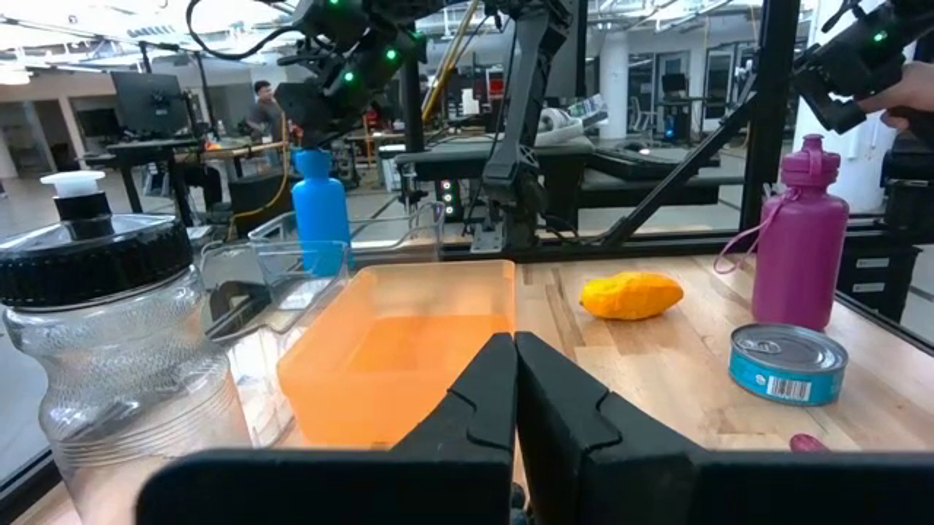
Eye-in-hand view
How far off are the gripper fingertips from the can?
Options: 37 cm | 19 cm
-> 37 cm
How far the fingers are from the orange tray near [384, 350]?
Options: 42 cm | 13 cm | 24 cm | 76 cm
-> 42 cm
